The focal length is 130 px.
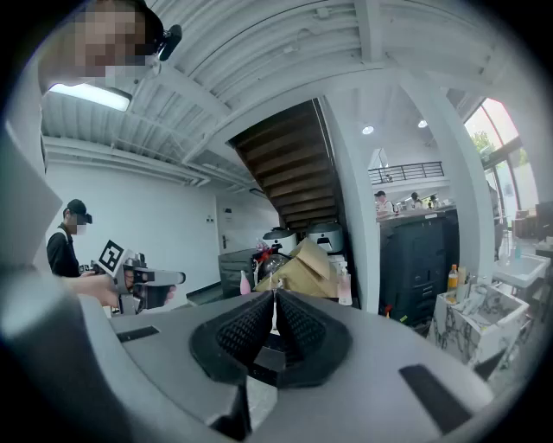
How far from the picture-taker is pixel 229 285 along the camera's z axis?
1.324 m

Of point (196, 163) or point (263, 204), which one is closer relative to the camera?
point (196, 163)

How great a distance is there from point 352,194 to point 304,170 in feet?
3.430

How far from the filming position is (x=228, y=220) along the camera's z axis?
3223 millimetres

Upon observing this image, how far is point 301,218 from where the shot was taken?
295.6 centimetres

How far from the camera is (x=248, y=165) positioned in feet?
6.717

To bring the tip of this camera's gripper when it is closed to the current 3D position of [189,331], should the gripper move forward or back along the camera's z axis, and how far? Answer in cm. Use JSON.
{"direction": "back", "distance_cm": 6.4}

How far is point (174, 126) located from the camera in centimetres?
126.0

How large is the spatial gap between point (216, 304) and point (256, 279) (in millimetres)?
1222

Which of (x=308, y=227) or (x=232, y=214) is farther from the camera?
(x=232, y=214)

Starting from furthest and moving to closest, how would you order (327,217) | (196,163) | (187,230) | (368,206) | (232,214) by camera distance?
(232,214) → (327,217) → (187,230) → (196,163) → (368,206)

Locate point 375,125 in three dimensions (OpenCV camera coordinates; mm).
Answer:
(1341, -1346, 1291)

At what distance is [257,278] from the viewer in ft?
3.941

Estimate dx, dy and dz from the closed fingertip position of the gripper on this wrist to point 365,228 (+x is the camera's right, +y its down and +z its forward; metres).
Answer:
(0.663, -0.010, 0.770)

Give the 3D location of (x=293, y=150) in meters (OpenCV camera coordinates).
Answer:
(0.235, -1.133, 1.876)

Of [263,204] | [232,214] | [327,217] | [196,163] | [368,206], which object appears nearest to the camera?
[368,206]

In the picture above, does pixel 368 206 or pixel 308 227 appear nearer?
pixel 368 206

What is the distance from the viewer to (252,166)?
2.129 m

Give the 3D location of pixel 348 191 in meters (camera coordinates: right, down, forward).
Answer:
(0.880, -0.396, 1.488)

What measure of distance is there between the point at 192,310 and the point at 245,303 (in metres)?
0.038

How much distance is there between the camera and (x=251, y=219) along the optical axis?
4029 millimetres

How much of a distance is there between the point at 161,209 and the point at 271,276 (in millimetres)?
2281

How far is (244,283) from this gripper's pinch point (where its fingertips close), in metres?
1.008

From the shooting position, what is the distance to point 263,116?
1287 mm

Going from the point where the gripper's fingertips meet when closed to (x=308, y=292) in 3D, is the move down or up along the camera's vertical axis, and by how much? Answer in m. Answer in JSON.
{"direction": "down", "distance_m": 0.436}

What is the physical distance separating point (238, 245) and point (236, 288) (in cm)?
220.8

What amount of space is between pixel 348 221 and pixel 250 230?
2744 mm
